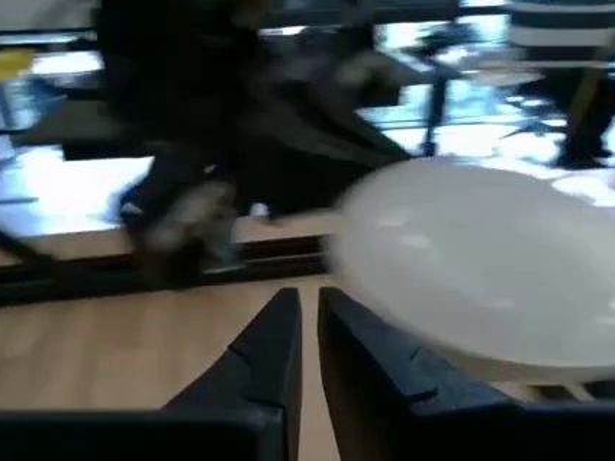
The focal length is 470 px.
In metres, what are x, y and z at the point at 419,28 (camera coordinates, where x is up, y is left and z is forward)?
(1.273, -0.698, 3.011)

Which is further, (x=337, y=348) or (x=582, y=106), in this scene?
(x=582, y=106)

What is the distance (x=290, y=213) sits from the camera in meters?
0.219

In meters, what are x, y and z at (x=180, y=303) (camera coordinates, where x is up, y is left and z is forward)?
(-0.095, 0.166, 0.603)

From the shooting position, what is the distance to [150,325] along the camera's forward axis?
0.565 m

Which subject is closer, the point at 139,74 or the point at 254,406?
the point at 254,406

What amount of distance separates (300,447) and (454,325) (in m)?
0.353

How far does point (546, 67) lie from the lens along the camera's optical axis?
6.586 feet

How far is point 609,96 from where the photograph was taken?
2.362 meters

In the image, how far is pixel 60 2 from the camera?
7.466 ft

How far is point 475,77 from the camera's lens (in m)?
1.972

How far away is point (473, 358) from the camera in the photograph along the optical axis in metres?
0.124

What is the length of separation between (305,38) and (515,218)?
0.463ft

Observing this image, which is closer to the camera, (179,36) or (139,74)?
(179,36)

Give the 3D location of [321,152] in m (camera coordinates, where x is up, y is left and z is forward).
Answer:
(0.033, -0.005, 0.201)

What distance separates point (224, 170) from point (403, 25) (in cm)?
313.9

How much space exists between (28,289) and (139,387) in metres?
0.243

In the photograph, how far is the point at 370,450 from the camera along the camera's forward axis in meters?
0.072

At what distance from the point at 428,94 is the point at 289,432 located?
2.568 m

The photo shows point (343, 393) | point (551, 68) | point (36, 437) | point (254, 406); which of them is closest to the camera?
point (36, 437)

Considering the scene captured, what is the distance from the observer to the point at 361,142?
20.9cm

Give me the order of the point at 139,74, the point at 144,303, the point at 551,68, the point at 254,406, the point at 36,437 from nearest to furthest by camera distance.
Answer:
the point at 36,437
the point at 254,406
the point at 139,74
the point at 144,303
the point at 551,68

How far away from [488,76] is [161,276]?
2.042 m
